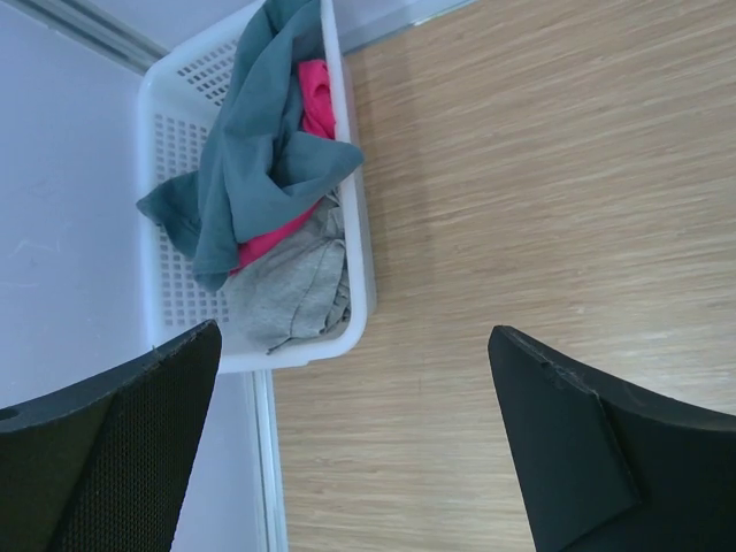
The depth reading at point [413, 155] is 47.0 centimeters.
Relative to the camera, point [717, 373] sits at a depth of 34.2 centimeters.
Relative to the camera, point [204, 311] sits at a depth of 52.2 centimeters.
